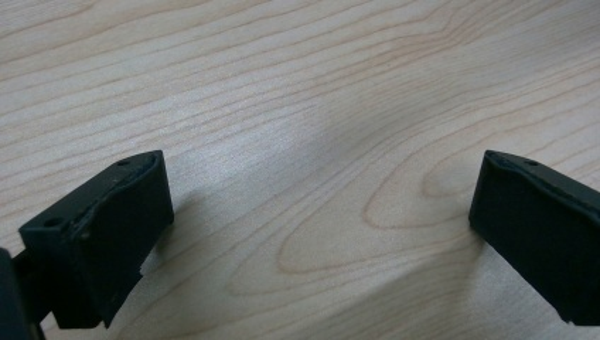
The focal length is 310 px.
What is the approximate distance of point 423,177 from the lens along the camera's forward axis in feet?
0.340

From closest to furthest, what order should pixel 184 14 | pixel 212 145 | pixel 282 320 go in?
pixel 282 320 < pixel 212 145 < pixel 184 14

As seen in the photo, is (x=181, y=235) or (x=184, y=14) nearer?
(x=181, y=235)

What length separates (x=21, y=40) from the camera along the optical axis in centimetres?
12.2

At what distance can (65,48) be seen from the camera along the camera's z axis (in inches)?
4.78

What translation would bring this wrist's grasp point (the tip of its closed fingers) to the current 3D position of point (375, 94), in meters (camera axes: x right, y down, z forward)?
(0.019, -0.031, 0.005)

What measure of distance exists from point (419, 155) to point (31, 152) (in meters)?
0.133

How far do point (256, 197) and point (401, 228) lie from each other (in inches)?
1.85

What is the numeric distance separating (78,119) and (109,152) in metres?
0.019

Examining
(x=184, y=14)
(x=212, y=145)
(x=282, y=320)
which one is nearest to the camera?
(x=282, y=320)

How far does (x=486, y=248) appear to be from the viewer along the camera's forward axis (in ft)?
0.310

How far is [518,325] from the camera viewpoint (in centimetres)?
8.7

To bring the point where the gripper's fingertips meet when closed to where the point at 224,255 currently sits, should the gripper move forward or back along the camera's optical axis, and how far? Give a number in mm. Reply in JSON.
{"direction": "back", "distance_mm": 19}

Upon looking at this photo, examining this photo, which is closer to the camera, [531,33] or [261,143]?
[261,143]

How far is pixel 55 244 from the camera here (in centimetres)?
5.2

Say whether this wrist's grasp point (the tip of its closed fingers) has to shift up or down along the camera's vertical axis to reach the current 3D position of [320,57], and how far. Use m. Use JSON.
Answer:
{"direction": "up", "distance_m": 0.047}

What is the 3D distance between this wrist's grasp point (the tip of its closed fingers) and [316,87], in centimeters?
3.4

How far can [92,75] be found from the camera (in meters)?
0.117

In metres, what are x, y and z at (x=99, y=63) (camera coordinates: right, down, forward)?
(-0.078, -0.042, 0.119)

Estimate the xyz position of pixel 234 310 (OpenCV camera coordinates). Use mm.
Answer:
(-19, 40, 87)

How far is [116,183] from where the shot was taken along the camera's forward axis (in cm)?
6.6

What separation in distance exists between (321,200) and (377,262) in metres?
0.025

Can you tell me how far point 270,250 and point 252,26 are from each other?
0.303ft

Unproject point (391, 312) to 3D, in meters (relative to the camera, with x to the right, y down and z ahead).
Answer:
(0.026, 0.040, 0.087)

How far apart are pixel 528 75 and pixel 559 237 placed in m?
0.088

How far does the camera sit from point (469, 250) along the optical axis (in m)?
0.094

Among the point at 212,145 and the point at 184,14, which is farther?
the point at 184,14
